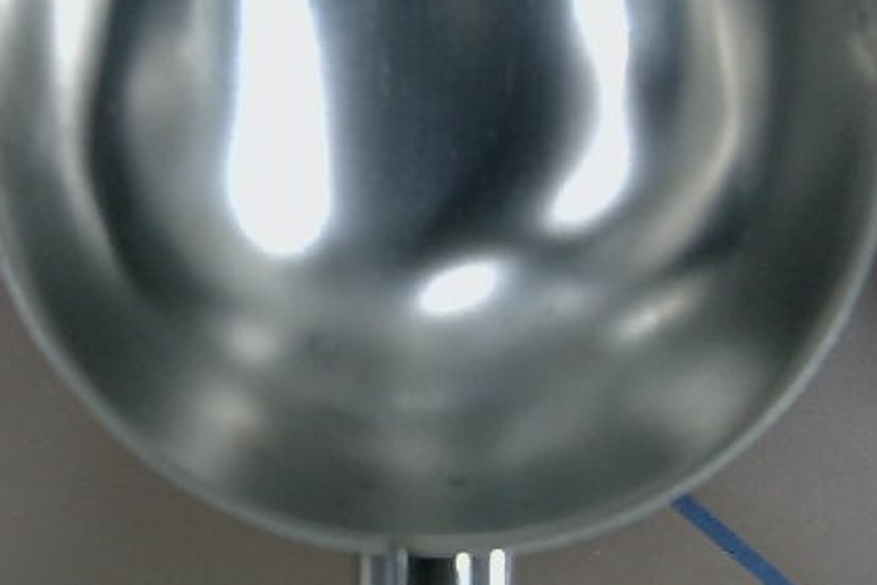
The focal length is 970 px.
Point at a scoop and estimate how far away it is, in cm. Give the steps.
Position in the image: (436, 171)
Edges: (34, 330), (833, 330)
Span in pixels = 833 - 34 = 799 px
Real span ≈ 10.2 cm
Depth = focal length × real span / span in pixels = 970 × 10.2 / 799 = 12.4 cm
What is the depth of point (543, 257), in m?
0.128
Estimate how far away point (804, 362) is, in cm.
12.4
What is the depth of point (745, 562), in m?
0.475
